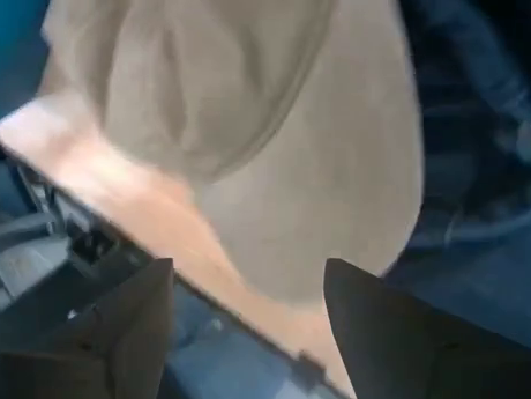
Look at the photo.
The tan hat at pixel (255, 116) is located 55mm from the end effector's fingertips.
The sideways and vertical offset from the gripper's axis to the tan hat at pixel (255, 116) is 3mm to the right and 41mm up.
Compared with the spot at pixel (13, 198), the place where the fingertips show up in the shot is lower.
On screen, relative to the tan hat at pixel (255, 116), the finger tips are lower.
